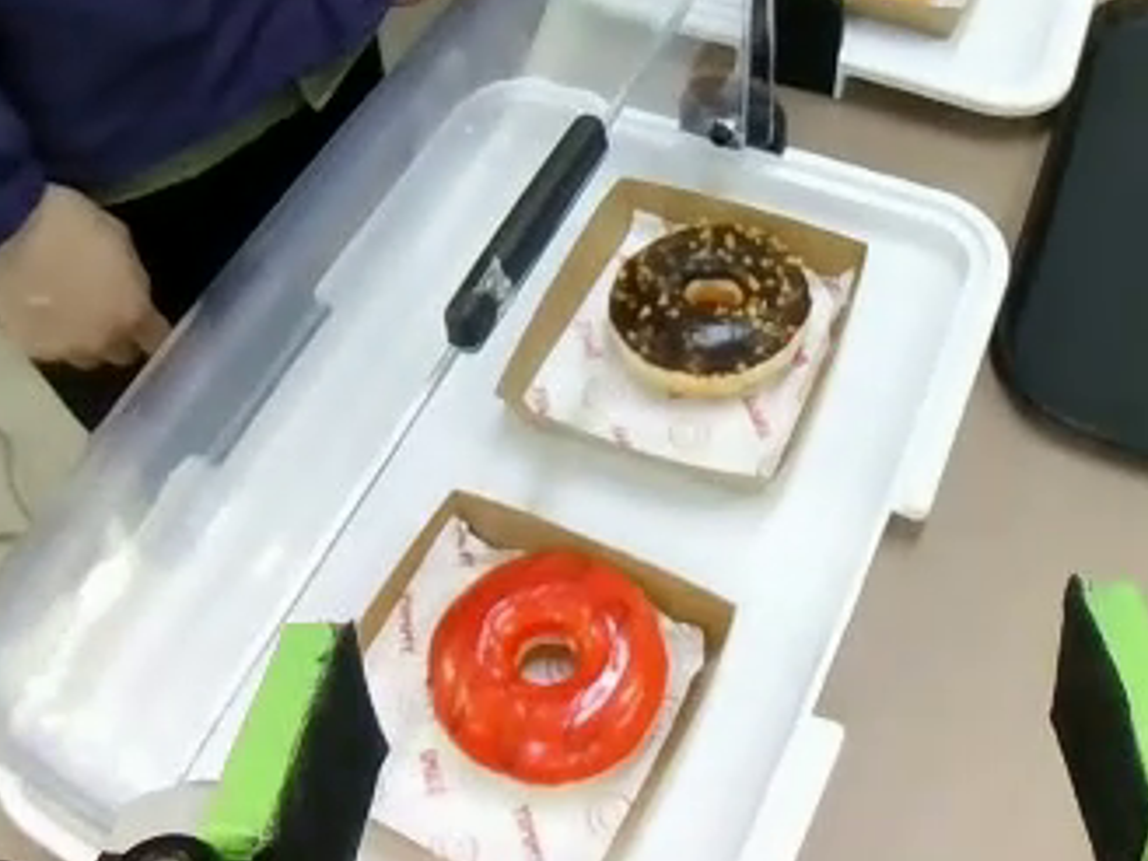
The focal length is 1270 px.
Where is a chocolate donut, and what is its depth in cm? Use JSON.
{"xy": [712, 302], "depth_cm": 58.1}
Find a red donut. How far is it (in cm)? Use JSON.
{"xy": [565, 729], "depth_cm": 44.0}
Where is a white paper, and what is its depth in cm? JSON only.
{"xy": [533, 841], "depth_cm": 44.4}
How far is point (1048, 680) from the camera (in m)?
0.48
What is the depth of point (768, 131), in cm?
62.3
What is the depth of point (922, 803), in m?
0.45
